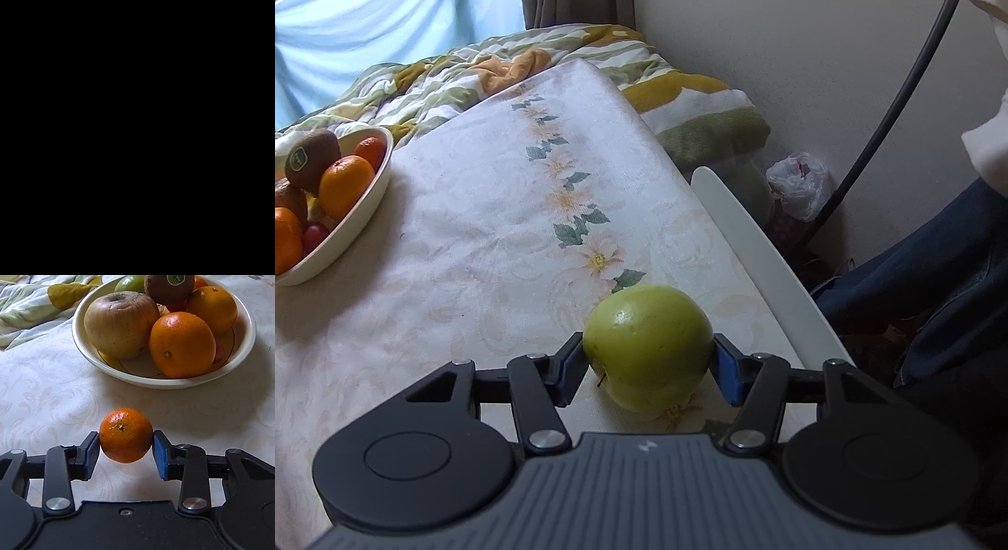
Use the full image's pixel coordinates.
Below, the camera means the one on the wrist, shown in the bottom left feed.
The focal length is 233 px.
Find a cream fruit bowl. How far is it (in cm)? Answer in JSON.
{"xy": [245, 341], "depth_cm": 20.3}
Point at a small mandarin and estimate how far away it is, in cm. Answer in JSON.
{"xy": [126, 434], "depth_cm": 13.2}
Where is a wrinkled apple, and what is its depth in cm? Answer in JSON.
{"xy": [120, 324], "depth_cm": 18.7}
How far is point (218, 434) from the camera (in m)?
0.181
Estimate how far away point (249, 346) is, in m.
0.190
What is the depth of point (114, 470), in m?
0.174
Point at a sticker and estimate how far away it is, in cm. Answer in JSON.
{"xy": [171, 280], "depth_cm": 19.8}
